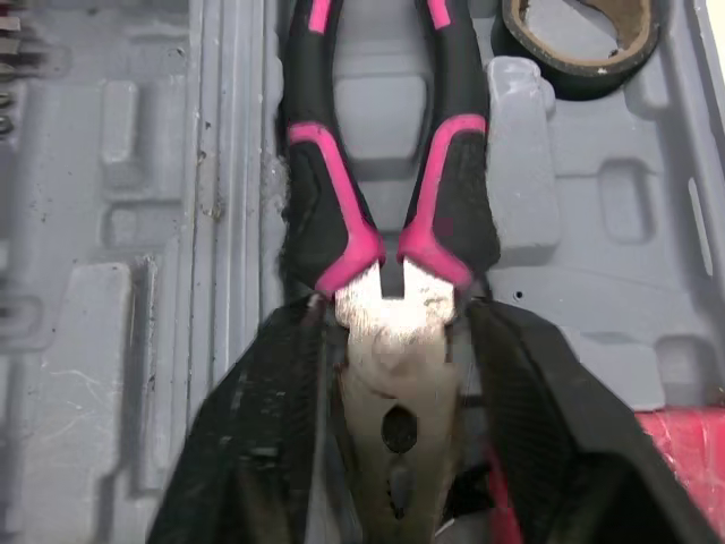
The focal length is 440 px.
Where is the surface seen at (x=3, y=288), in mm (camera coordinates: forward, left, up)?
(114, 94, -4)

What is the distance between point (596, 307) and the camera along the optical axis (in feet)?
0.379

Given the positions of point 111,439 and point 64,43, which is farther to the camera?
point 64,43

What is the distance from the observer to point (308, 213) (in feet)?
0.333

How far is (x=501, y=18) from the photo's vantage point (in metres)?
0.124

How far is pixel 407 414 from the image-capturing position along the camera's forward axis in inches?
3.46

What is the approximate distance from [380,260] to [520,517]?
0.056 meters

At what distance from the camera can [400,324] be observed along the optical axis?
89 mm

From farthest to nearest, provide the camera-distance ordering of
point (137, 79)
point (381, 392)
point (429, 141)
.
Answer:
1. point (137, 79)
2. point (429, 141)
3. point (381, 392)

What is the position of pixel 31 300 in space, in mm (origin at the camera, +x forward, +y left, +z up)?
(113, 87, -7)

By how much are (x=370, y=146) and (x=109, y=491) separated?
10.7 cm

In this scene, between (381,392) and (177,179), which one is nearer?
(381,392)

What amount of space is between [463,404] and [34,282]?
4.53 inches

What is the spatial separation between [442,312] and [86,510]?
0.089 meters

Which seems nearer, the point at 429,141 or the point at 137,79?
the point at 429,141

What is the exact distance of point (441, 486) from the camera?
87 millimetres

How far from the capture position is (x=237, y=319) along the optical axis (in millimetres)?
104

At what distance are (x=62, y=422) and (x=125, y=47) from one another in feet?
0.352

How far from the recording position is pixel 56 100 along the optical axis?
0.128 meters

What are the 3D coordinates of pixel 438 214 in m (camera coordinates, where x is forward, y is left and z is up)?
(0.097, -0.016, 0.013)

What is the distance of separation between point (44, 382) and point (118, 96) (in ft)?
0.254

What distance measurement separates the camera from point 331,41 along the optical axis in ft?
0.390

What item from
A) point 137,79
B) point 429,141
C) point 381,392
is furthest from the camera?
point 137,79
